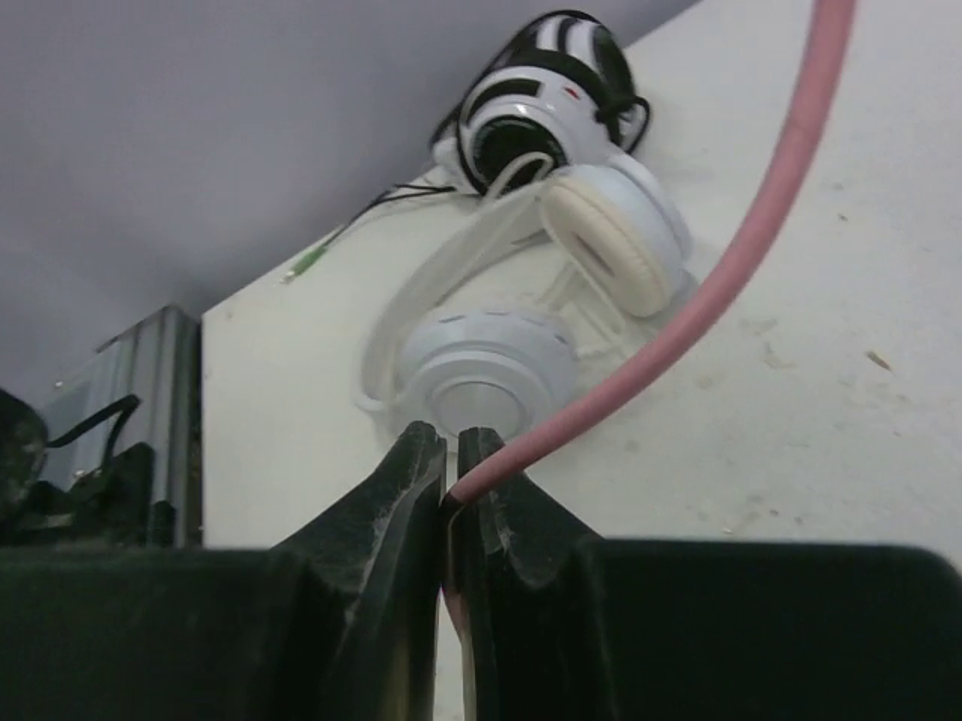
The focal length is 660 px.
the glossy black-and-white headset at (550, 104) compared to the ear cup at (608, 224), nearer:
The ear cup
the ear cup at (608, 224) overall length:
8cm
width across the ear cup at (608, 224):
5cm
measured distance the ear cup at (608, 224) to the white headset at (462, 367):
10cm
